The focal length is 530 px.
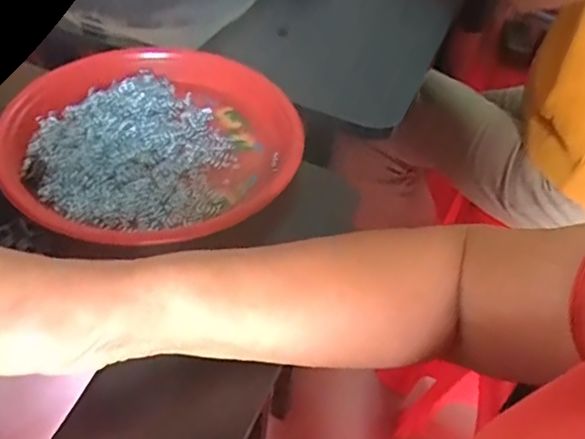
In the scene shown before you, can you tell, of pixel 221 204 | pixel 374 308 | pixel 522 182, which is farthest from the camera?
pixel 522 182

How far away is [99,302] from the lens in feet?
0.79

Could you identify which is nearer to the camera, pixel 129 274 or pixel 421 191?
pixel 129 274

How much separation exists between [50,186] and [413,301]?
27.3 cm

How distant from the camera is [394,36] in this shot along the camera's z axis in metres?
1.00

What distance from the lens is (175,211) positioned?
398 millimetres

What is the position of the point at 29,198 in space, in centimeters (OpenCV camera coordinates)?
(-18.7, -1.5, 37.7)

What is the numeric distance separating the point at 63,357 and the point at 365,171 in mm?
687

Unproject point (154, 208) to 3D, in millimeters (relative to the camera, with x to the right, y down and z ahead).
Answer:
(-103, -8, 395)

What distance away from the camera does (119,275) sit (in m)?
0.26

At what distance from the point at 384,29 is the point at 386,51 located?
55mm

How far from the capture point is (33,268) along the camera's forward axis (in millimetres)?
239

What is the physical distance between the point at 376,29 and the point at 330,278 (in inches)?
33.74

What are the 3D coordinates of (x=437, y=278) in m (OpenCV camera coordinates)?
(0.087, 0.035, 0.319)

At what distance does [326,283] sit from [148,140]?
0.21 meters

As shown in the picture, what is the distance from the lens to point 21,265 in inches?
9.32

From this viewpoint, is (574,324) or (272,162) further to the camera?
(272,162)

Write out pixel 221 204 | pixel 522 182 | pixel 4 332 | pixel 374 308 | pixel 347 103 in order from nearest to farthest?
1. pixel 4 332
2. pixel 374 308
3. pixel 221 204
4. pixel 522 182
5. pixel 347 103

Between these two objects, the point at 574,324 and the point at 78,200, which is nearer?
the point at 574,324

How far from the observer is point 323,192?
0.52m

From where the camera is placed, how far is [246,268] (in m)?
0.29

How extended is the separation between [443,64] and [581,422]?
1.24m

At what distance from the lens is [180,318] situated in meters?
0.27
